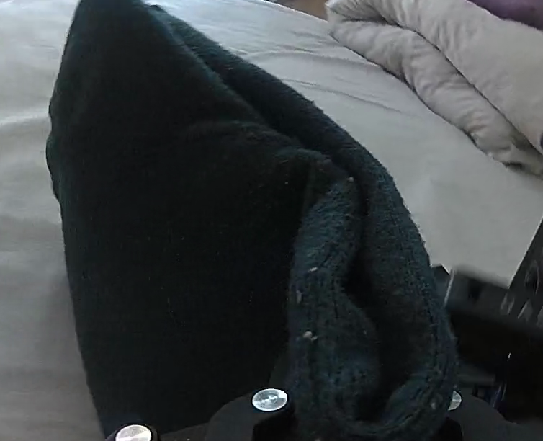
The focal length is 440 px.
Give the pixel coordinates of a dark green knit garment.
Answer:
[181,180]

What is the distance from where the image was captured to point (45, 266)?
330 mm

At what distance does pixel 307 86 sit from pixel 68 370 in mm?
796

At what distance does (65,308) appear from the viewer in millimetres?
310

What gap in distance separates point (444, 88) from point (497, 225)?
1.439 ft

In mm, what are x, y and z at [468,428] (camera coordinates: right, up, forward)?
(34, -39, 70)

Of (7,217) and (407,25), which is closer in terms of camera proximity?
(7,217)

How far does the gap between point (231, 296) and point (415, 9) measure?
3.777 feet

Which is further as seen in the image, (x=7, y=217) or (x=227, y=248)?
(x=7, y=217)

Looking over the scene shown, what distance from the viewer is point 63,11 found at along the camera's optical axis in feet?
2.554

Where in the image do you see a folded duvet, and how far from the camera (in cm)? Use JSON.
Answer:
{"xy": [483, 70], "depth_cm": 89.6}

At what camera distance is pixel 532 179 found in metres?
0.987

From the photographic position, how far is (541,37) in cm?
96.3

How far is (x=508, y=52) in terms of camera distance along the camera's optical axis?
0.897m

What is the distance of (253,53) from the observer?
1001 mm

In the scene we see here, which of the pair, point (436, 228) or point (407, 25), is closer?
point (436, 228)

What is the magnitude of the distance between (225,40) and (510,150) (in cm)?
72.2

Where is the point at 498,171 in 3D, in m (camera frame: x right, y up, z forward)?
(0.546, 0.118, 0.985)

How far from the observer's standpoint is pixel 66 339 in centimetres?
29.0
